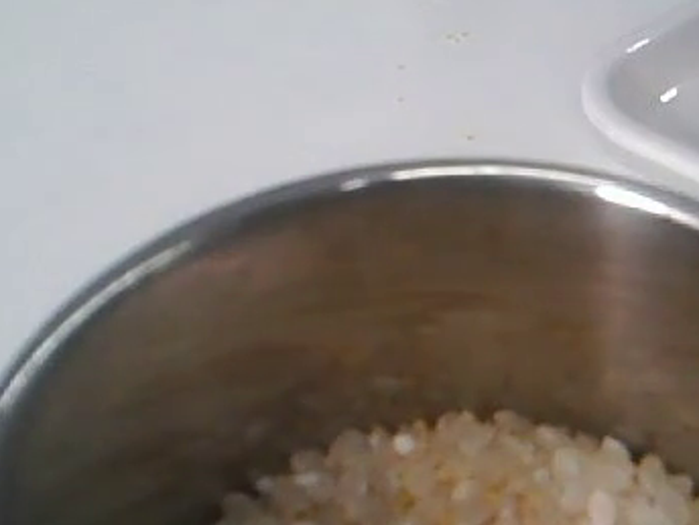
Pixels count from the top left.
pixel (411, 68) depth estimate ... 0.273 metres
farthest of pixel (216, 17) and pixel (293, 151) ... Pixel (216, 17)
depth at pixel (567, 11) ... 0.293 metres
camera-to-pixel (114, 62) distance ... 0.287 metres
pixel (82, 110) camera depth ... 0.267 metres
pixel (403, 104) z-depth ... 0.257 metres
